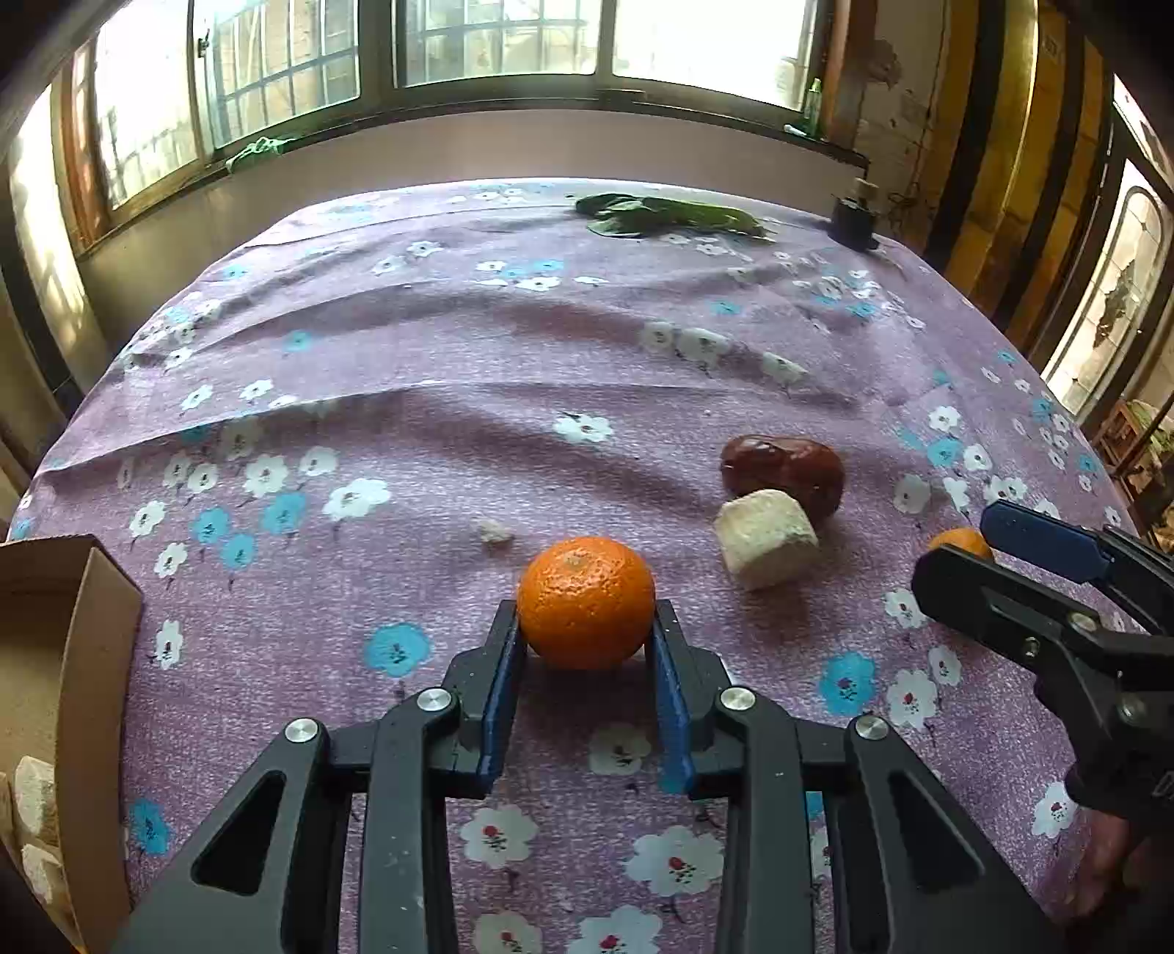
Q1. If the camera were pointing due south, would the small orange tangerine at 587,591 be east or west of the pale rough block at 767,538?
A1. East

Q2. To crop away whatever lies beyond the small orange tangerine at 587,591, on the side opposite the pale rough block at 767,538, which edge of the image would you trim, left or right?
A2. Left

